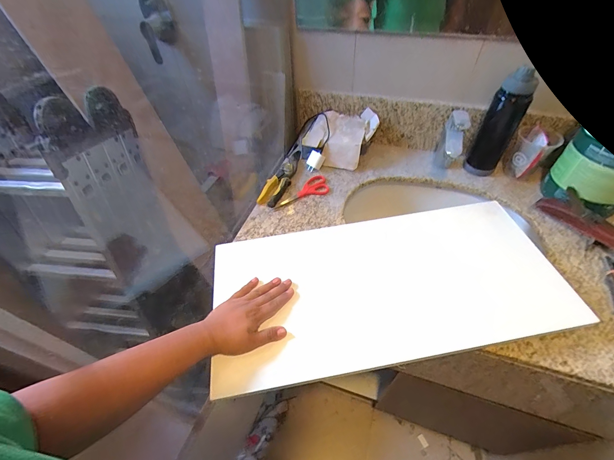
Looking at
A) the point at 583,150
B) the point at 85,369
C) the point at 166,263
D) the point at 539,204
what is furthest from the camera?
the point at 166,263

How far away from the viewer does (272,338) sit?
0.487m

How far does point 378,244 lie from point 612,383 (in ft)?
1.419

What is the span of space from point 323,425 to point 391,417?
28.2 centimetres

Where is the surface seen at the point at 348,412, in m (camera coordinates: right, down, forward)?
(0.175, 0.765, 1.205)

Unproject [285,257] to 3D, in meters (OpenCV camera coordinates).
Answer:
(-0.048, 0.062, 0.643)

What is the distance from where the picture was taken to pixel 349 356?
0.481 m

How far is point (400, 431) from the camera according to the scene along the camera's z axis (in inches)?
45.67

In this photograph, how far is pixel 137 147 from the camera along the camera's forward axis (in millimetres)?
830

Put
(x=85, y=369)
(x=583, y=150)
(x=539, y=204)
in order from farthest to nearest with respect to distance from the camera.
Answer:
1. (x=539, y=204)
2. (x=583, y=150)
3. (x=85, y=369)

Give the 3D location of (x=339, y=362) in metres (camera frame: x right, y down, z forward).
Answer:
(0.054, 0.220, 0.476)

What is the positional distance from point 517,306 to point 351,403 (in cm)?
93.0

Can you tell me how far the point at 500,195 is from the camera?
76.2 centimetres

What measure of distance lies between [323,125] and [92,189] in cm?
61.5

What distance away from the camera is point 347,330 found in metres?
0.524

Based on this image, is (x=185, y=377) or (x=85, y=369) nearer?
(x=85, y=369)

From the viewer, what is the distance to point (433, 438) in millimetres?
1130

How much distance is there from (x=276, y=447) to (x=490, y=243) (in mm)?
1130

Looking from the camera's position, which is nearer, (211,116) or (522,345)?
(522,345)

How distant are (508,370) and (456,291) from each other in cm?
16.5

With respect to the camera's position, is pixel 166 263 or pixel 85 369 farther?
pixel 166 263

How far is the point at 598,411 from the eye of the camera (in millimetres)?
546

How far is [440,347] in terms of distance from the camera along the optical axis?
0.479m
